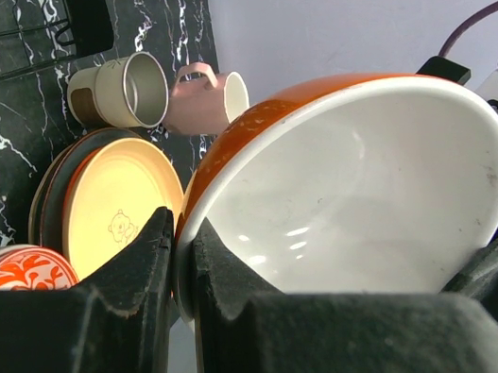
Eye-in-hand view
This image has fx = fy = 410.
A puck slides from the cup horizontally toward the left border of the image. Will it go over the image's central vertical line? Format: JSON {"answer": "no"}
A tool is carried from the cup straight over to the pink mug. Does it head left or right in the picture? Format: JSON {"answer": "right"}
